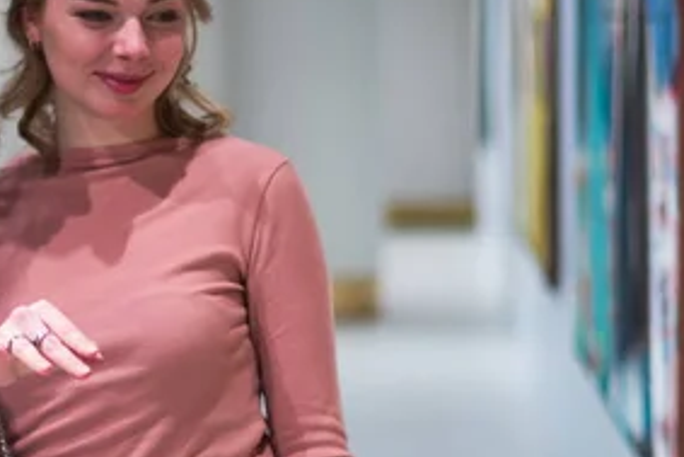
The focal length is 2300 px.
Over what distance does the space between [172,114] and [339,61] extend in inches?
359

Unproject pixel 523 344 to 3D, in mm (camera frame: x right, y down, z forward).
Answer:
(864, 554, 11076)

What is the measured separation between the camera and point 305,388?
8.72 feet

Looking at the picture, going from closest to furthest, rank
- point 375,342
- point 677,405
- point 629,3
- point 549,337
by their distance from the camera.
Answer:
1. point 677,405
2. point 629,3
3. point 549,337
4. point 375,342

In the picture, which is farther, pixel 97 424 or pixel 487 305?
pixel 487 305

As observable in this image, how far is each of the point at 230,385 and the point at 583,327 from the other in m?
4.03

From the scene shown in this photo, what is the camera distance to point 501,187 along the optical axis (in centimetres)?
1541

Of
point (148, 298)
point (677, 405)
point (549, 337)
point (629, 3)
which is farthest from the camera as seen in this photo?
point (549, 337)

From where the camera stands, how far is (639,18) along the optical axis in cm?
503

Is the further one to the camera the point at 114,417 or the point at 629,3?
the point at 629,3

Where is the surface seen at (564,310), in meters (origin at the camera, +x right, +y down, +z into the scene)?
(0.75, 0.28, 7.83)

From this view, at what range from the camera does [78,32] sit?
2645 mm

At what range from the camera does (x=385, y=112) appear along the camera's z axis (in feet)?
67.3

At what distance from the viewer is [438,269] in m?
15.5

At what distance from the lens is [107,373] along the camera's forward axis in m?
2.63

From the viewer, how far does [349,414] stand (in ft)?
30.4

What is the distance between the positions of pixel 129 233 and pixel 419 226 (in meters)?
17.0

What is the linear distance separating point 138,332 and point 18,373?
32 cm

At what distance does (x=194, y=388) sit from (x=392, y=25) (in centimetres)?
1775

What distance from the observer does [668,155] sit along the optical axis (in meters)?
4.48

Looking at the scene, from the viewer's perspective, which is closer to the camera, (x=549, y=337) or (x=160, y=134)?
(x=160, y=134)

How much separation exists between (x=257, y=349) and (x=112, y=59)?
0.38 m

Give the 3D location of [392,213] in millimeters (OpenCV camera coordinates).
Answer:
(437, -125, 19930)
